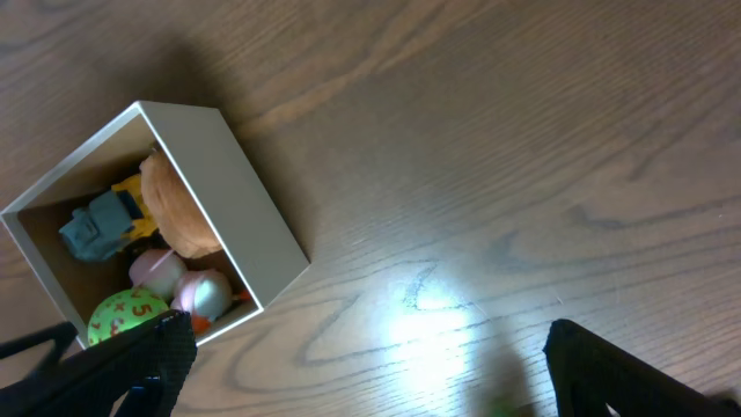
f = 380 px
Distance from the fingertips to the green numbered ball seen at <134, 306>: 32.6 cm.
